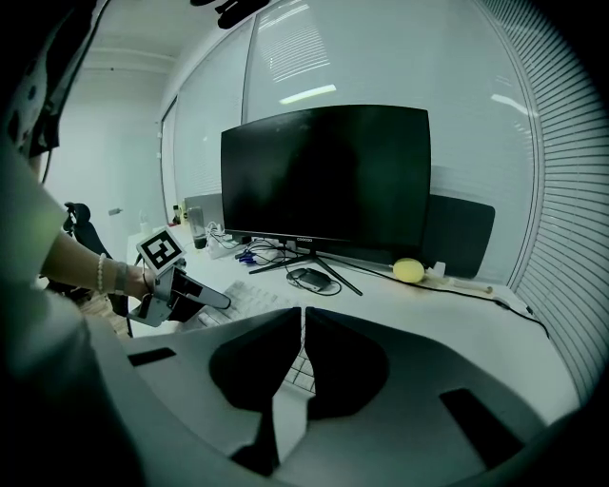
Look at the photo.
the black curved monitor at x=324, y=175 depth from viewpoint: 33.5 centimeters
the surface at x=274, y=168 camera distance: 36.7 centimeters
